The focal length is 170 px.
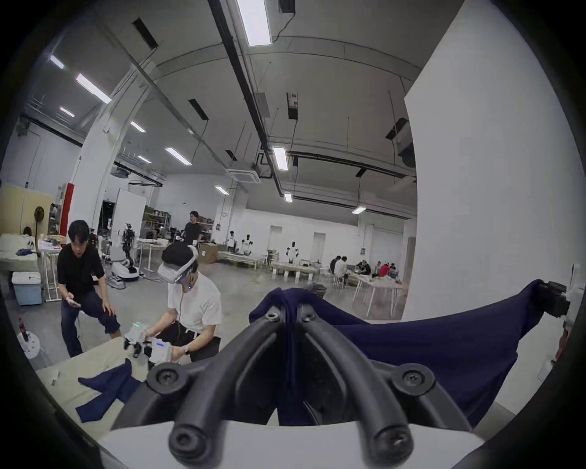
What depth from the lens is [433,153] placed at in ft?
3.124

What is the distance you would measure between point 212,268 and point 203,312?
5707mm

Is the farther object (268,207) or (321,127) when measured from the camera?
(268,207)

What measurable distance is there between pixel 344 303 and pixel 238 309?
2.887m

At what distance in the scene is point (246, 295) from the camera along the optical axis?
3.951 meters

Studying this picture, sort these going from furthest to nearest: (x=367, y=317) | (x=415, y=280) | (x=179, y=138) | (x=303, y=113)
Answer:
(x=179, y=138) > (x=303, y=113) > (x=367, y=317) > (x=415, y=280)

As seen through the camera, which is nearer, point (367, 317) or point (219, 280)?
point (367, 317)

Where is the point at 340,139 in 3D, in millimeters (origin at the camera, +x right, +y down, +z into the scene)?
(1675, -3419, 5461)

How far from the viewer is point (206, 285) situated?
1.055 m

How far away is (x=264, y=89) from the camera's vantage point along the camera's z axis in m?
3.635

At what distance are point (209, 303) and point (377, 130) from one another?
20.112ft

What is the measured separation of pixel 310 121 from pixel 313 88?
138.6cm

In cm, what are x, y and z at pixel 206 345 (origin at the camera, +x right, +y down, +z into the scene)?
(-58.1, 73.9, 91.3)

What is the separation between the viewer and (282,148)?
359.5 centimetres

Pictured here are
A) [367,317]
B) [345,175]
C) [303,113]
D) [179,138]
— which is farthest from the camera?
[345,175]

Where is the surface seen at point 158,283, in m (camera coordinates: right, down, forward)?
(-3.062, 1.089, 3.064)

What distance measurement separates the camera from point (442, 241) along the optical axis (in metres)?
0.852

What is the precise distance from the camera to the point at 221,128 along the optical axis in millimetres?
5544

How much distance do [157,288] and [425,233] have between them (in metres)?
4.321

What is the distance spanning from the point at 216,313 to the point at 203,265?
6204 mm

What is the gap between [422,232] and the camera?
3.551 ft

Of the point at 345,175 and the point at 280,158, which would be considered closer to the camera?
the point at 280,158

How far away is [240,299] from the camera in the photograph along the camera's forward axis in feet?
11.763
